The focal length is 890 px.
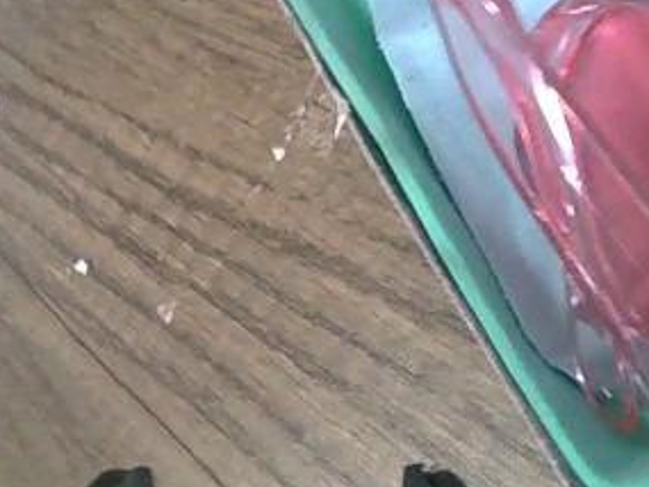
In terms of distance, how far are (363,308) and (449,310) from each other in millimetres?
19

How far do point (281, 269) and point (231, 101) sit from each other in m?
0.044

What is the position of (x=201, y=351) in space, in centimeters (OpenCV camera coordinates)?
(-2.8, 2.4, 20.2)

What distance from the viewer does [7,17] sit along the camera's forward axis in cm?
26.4

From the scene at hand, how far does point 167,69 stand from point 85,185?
0.129ft

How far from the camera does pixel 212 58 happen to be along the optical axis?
213mm

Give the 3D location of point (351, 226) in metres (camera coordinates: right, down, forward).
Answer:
(0.005, -0.004, 0.184)

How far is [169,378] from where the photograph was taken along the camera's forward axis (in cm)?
20.7

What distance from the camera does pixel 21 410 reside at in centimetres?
23.6

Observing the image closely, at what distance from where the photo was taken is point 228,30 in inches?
8.30

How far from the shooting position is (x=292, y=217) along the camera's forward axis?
193 millimetres

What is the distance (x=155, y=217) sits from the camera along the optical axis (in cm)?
21.7

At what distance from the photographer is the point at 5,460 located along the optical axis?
0.777 feet

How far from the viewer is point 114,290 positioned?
221 millimetres

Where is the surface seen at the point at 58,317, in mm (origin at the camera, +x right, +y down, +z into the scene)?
(-71, 19, 233)
